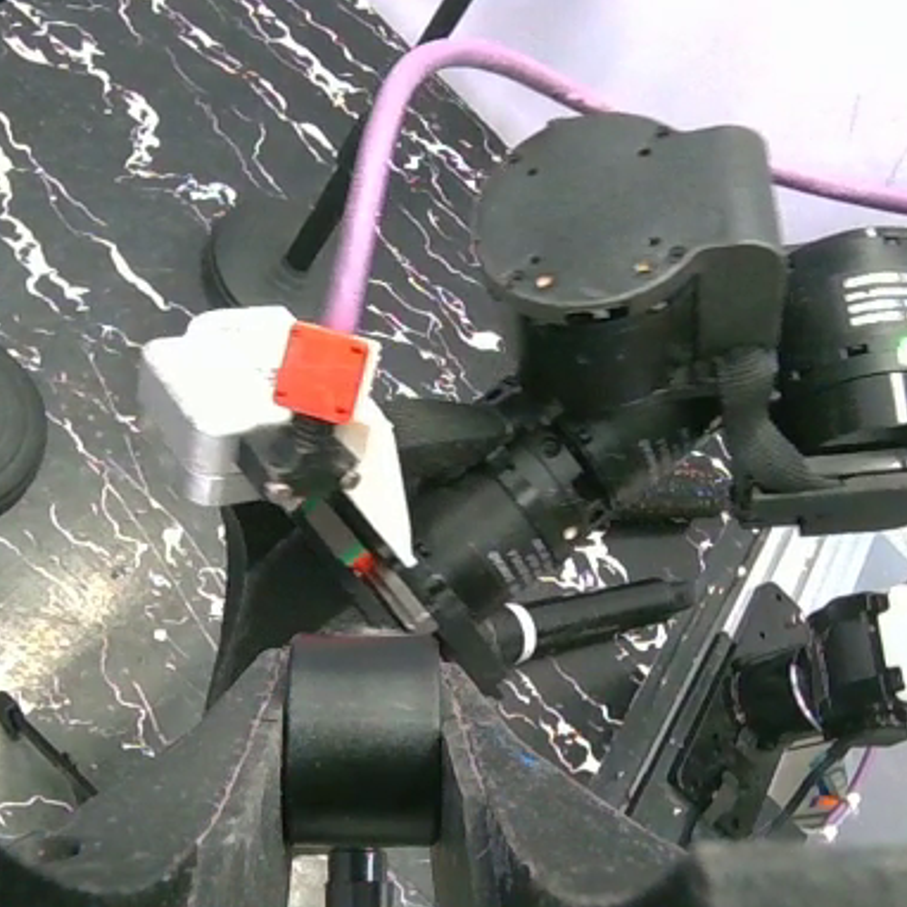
Please say distance from gripper finger tip until the black cylinder at x=362, y=765. In mm, please. Reply in plain English.
approx 28 mm
